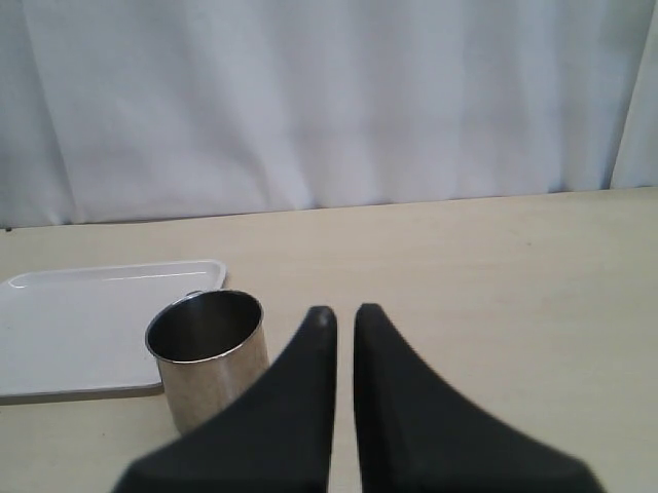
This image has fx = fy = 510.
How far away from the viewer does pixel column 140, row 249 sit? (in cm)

65.8 centimetres

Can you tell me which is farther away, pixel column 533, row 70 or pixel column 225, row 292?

Pixel column 533, row 70

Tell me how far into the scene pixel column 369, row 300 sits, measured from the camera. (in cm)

50.6 centimetres

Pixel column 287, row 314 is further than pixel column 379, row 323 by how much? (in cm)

39.3 centimetres

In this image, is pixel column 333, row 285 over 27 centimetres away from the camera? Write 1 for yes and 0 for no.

1

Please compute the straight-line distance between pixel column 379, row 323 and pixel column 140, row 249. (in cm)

60.8 centimetres

